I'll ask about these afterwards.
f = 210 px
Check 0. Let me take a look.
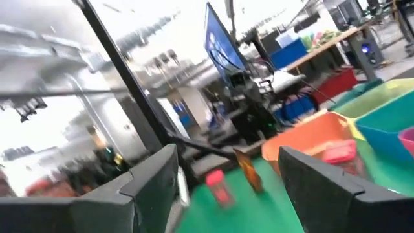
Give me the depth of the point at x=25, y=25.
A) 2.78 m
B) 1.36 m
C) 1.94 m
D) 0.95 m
A)
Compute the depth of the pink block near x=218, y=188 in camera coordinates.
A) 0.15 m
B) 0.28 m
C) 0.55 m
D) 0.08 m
C)
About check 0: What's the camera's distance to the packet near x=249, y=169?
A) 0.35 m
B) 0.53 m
B)
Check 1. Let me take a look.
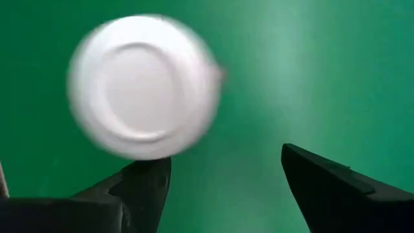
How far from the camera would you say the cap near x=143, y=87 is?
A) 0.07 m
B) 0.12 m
A)
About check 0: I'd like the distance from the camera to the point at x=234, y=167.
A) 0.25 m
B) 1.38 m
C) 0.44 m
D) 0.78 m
D)
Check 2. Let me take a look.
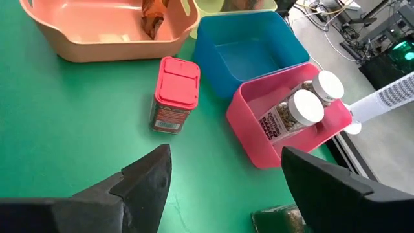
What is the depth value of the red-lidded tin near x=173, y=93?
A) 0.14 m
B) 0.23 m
B)
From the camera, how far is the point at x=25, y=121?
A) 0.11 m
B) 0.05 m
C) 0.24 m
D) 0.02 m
C)
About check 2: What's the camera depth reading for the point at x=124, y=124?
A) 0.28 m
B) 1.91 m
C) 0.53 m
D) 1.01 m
A)
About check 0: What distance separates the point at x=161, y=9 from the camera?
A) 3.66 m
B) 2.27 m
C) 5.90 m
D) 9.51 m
A)
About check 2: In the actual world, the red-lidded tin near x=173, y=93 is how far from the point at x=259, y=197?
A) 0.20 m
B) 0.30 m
A)
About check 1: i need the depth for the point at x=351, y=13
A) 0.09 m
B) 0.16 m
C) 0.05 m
B)
